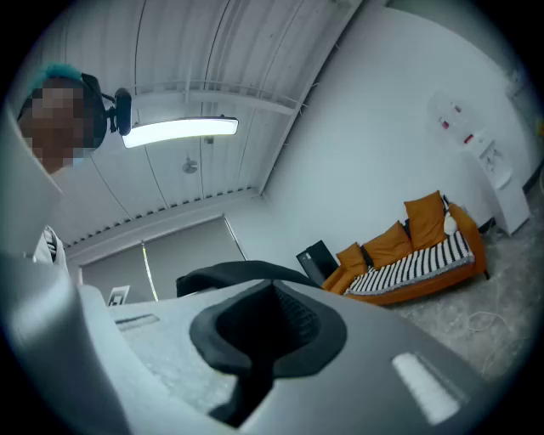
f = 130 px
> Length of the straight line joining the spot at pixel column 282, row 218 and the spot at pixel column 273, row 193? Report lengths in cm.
approximately 61.0 cm
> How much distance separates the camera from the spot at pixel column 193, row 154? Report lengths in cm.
approximately 155.2 cm
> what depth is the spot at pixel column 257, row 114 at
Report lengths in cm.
approximately 156.4 cm
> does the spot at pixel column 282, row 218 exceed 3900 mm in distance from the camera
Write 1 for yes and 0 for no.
0
